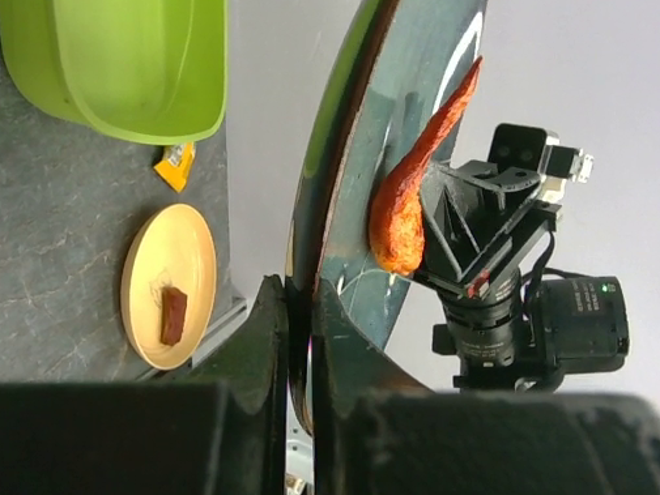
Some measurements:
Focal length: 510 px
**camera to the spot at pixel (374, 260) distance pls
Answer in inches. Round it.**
9 inches

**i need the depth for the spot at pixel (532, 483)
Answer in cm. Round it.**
3 centimetres

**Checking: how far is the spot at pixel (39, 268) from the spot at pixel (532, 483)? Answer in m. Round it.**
0.49 metres

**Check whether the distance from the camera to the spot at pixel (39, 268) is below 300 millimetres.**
no

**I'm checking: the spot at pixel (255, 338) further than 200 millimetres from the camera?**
no

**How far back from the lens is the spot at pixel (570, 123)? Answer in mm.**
709 millimetres

